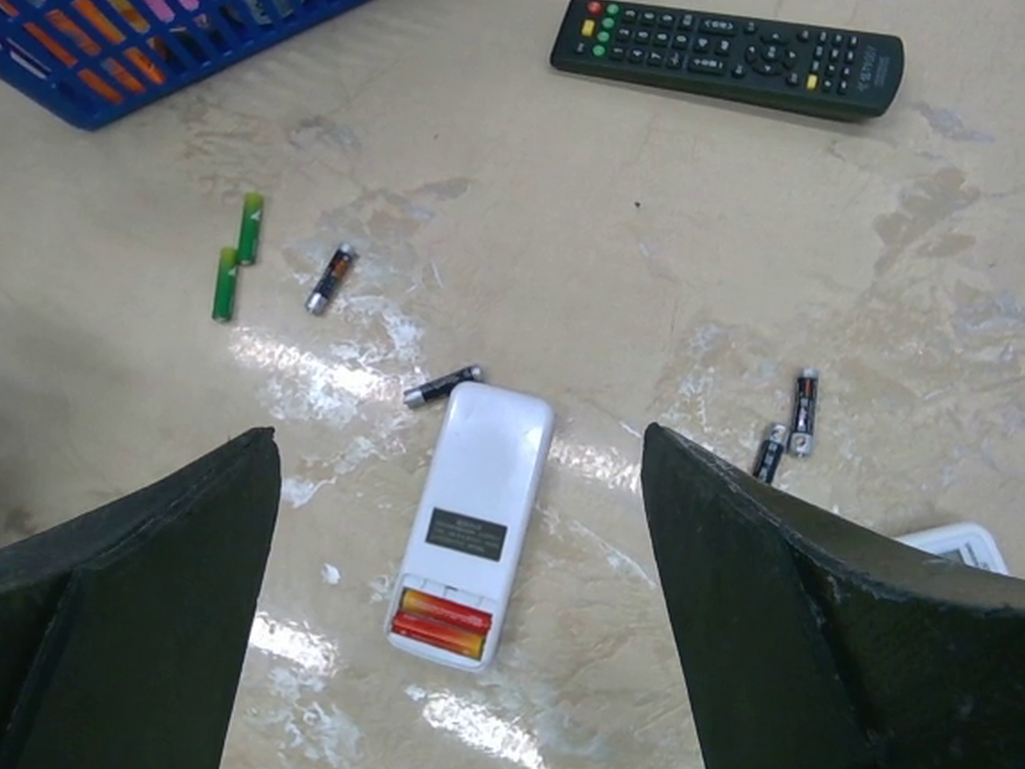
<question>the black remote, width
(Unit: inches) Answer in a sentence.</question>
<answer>The black remote is roughly 1.8 in across.</answer>
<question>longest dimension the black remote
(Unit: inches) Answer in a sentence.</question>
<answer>The span of the black remote along its longest direction is 7.2 in.</answer>
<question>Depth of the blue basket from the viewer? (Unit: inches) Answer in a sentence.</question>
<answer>Along the camera's viewing axis, the blue basket is 14.9 in out.</answer>
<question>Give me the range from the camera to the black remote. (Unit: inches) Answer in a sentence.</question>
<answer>Along the camera's viewing axis, the black remote is 14.6 in out.</answer>
